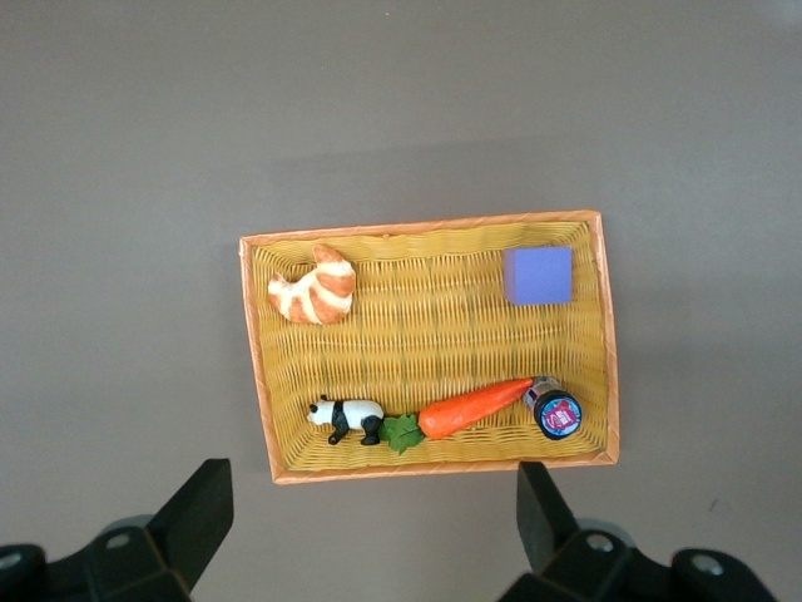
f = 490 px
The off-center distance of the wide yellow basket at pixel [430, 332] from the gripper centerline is 4.0 cm right.
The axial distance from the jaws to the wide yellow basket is 43.0 cm.
